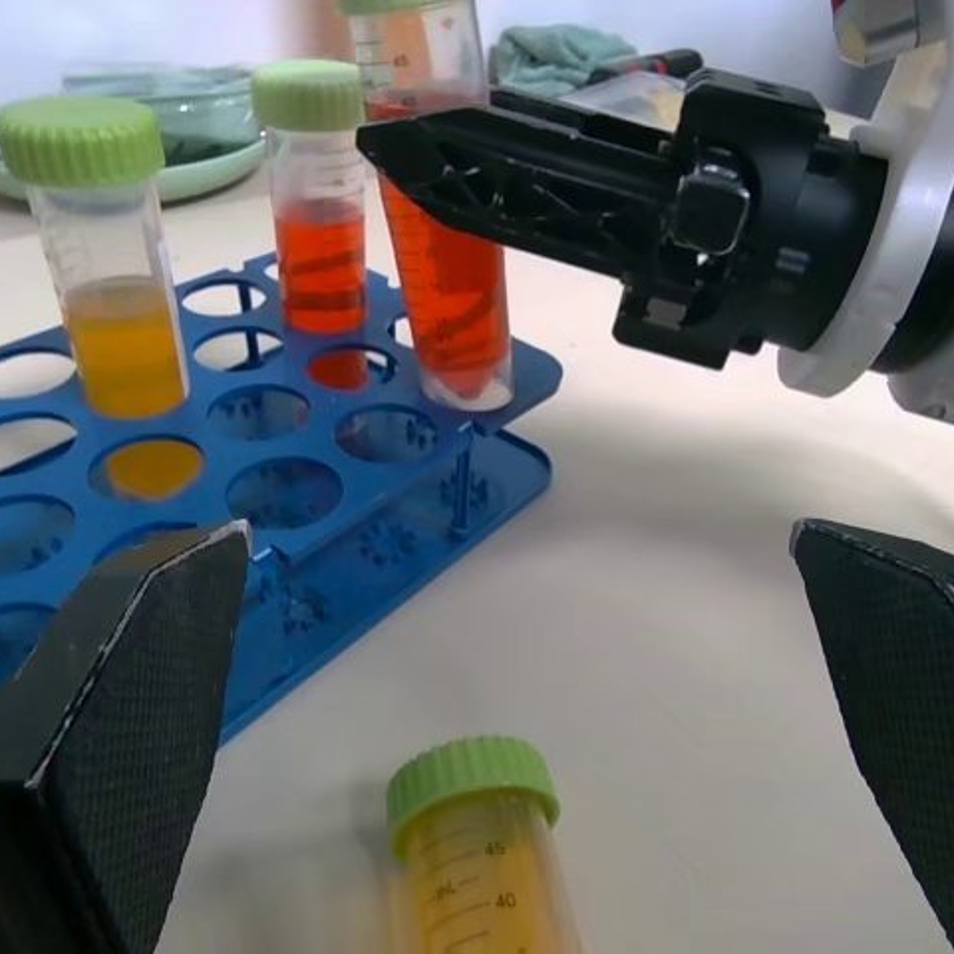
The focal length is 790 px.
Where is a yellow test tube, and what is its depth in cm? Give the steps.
Pixel: (476, 799)
Endpoints: (405, 864), (552, 841)
Apparent size = sqrt((552 - 405)^2 + (864 - 841)^2) = 149 px
Physical size ≈ 2.9 cm
Distance = focal length * physical size / apparent size = 790 * 2.9 / 149 = 15.4 cm
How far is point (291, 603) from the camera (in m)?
0.214
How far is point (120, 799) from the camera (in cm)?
6.5
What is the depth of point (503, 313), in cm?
21.4
